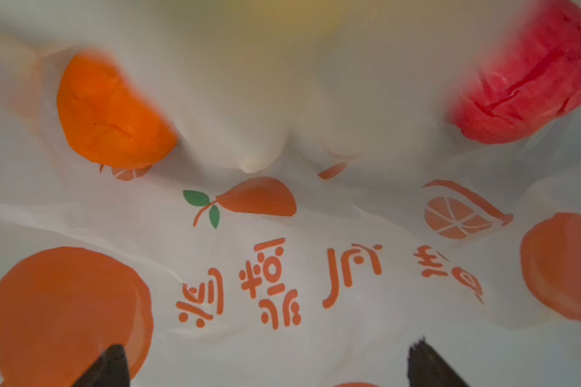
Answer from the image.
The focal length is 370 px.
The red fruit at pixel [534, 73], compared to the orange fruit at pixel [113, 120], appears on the right side in the image.
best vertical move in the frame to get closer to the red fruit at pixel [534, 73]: up
